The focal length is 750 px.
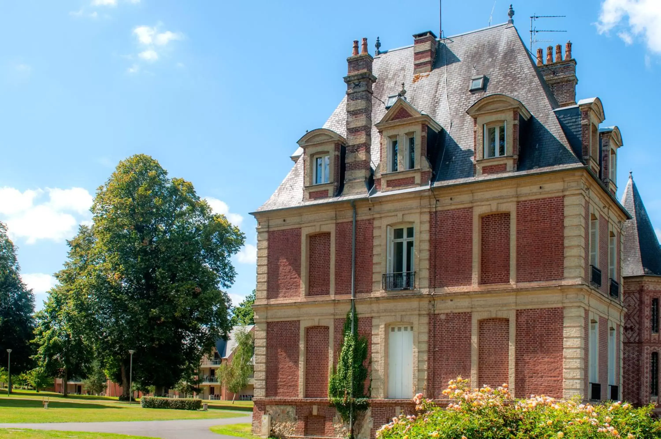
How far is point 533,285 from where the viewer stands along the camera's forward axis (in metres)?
20.7

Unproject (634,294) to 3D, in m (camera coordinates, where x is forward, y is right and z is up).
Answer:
(29.81, 12.05, -2.97)

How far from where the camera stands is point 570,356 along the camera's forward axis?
19.9 m

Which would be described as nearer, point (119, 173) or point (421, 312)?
point (421, 312)

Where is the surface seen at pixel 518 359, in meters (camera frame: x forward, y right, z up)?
(20.66, 5.19, -3.86)

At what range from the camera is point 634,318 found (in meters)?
29.6

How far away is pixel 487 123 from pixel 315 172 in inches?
245

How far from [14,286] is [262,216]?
34.7m

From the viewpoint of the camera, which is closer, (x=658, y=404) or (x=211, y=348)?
(x=658, y=404)

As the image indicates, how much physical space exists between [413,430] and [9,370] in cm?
4524

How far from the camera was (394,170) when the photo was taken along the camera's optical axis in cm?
2377

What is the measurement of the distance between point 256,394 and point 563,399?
10.2m

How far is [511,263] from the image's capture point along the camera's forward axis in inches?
834

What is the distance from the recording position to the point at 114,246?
41.5 metres

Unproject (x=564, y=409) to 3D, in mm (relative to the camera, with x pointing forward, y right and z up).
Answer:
(13523, 4208, -3415)

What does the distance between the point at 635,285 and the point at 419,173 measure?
12.1m

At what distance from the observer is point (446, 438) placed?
12.3 metres

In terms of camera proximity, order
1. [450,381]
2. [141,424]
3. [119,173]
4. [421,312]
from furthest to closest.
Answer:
[119,173] > [141,424] > [421,312] > [450,381]

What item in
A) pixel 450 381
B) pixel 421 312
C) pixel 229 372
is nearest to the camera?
pixel 450 381

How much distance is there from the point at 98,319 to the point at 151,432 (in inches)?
761

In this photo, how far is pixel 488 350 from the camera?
21281 millimetres

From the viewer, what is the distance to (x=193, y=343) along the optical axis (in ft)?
144

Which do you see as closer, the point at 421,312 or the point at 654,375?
the point at 421,312
